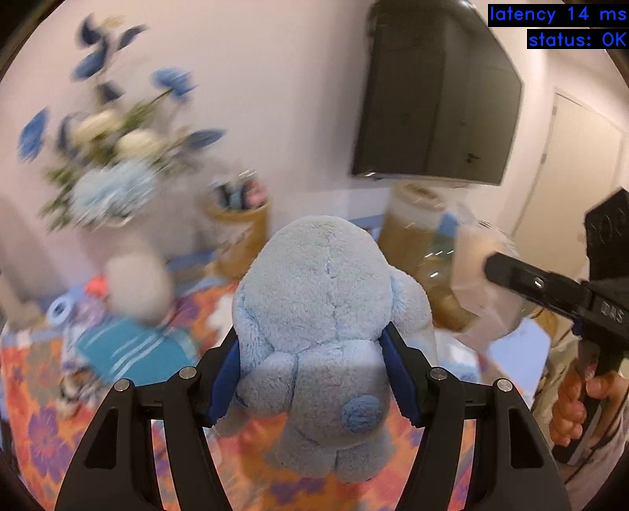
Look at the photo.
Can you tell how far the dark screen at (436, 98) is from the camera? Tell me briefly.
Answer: Close to 38.6 centimeters.
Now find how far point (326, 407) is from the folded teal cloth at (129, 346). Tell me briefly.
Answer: ~22.5 centimeters
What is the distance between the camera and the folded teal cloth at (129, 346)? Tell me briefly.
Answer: Maybe 18.7 centimeters.
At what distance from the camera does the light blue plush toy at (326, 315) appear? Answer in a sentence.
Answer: I'd estimate 9.3 centimeters.
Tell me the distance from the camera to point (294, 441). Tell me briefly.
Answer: Depth: 8.7 centimeters.
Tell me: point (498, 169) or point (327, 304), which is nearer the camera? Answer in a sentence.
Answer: Point (327, 304) sits closer.
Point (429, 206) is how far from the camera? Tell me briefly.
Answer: 23.3 centimeters or so.
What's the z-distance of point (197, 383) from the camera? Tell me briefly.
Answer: 6.8 centimeters.
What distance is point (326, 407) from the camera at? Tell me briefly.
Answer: Around 8.4 centimeters.
